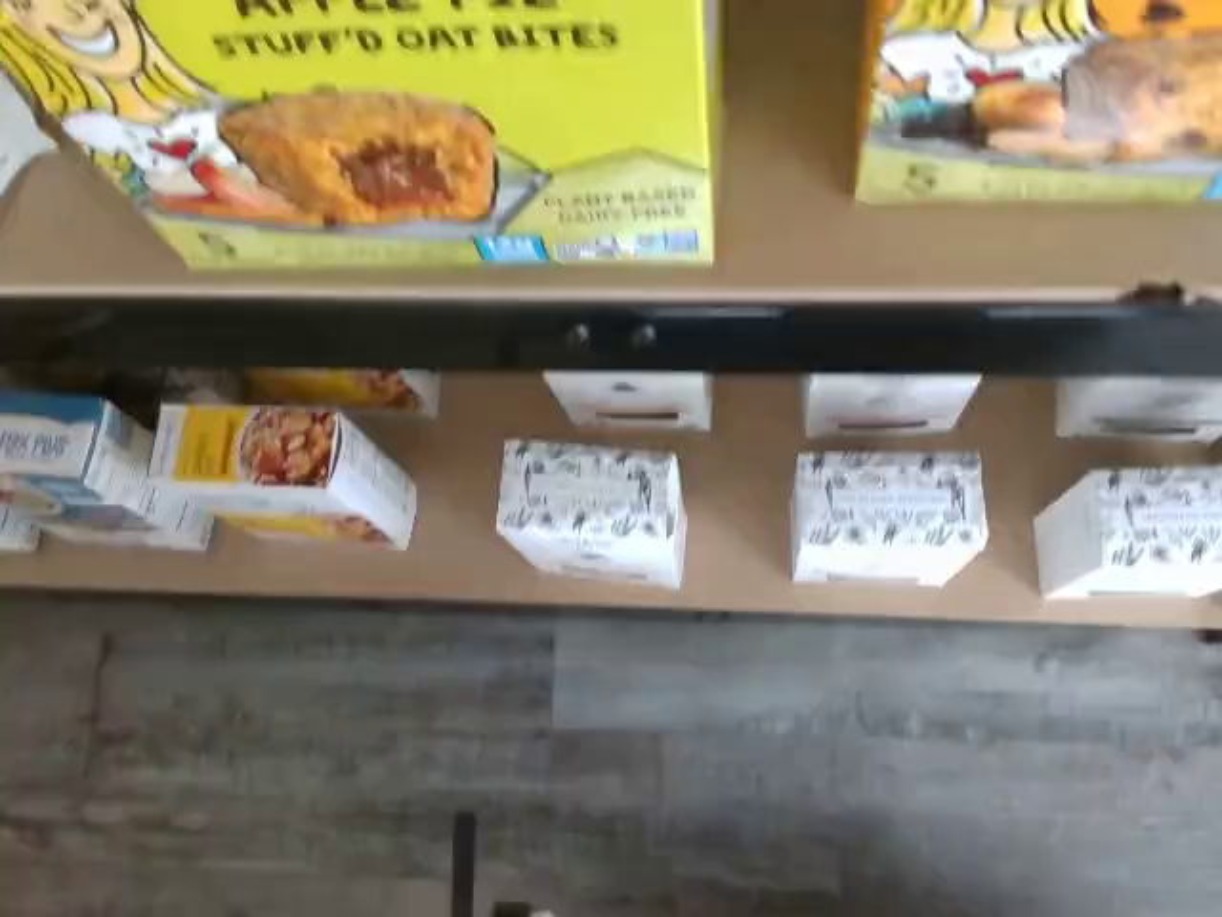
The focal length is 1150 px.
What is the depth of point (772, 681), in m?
1.01
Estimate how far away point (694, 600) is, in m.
0.96
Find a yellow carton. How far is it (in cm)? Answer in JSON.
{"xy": [277, 132], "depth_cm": 27.3}
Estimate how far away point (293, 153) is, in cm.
28.0
